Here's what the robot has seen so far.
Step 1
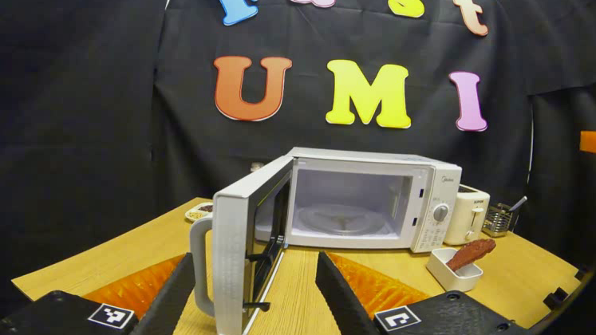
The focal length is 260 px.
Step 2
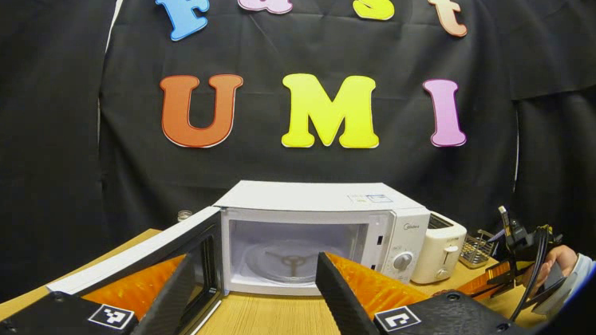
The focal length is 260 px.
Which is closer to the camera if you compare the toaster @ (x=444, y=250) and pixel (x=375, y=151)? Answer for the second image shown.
The toaster @ (x=444, y=250)
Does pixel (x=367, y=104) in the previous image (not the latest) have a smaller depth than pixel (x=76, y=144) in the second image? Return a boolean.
False
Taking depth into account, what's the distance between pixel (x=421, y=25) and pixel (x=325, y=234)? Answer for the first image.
1041 millimeters
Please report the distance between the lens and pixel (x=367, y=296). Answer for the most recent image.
102 millimeters
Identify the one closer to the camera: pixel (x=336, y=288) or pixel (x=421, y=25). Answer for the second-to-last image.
Pixel (x=336, y=288)
